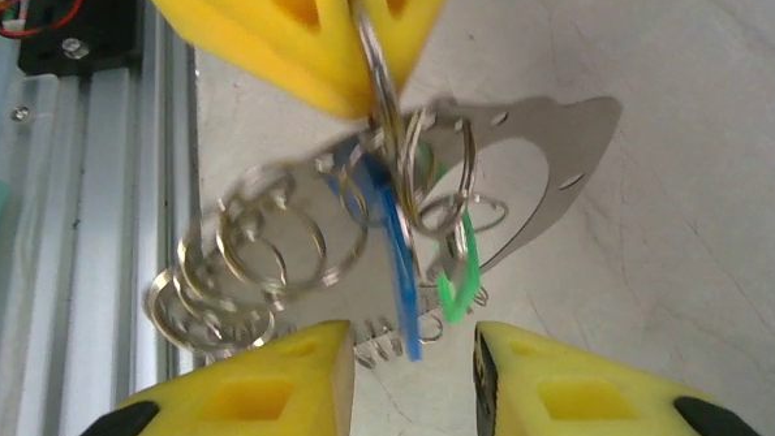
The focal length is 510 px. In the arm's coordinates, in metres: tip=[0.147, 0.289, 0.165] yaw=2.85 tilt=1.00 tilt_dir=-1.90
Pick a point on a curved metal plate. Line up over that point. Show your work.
Curved metal plate: pixel (554, 163)
Where the gripper would land: (393, 413)
Offset right in the picture ≈ 0.089 m
Offset up in the picture ≈ 0.127 m
Picture right, in the arm's axes = (cos(yaw), sin(yaw)) = (cos(2.85), sin(2.85)) = (-0.958, 0.287)
Picture up, in the arm's axes = (-sin(yaw), cos(yaw)) = (-0.287, -0.958)
Move = offset right * picture right + offset up * picture up = 0.089 * (-0.958, 0.287) + 0.127 * (-0.287, -0.958) = (-0.122, -0.096) m
Goal = tip + move = (0.147, 0.289) + (-0.122, -0.096) = (0.025, 0.193) m
Length of the move = sqrt((-0.122)^2 + (-0.096)^2) = 0.155 m
Already lined up (within 0.02 m)? 0.155 >= 0.02, so no
